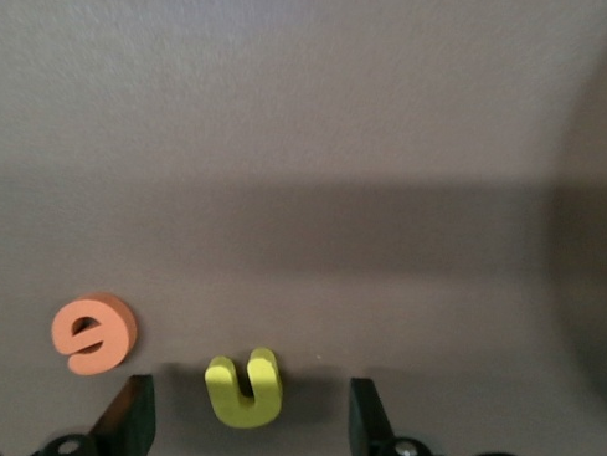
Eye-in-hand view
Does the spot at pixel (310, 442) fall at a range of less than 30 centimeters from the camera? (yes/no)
Yes.
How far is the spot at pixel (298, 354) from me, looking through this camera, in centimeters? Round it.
The camera is 16 centimeters from the spot at pixel (298, 354).
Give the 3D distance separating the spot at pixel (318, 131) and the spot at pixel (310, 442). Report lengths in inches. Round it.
approx 4 inches
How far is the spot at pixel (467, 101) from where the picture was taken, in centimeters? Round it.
About 15 centimeters.
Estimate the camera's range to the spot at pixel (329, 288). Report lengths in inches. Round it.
The depth is 6 inches.
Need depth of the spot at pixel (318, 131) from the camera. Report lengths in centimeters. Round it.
About 15 centimeters.
